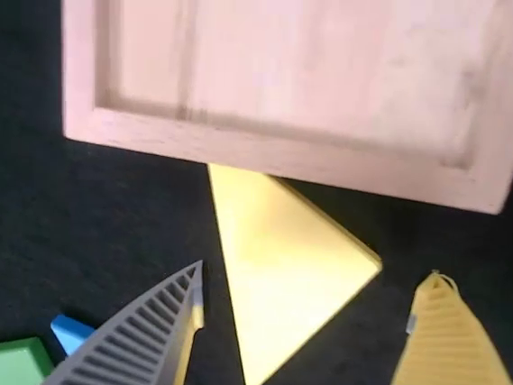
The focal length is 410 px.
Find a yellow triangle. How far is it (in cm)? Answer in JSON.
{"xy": [282, 261], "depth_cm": 13.3}
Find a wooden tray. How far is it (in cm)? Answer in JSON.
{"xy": [264, 150], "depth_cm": 12.4}
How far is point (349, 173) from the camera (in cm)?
12.0
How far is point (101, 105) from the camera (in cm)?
13.0
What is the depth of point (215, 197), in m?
0.132
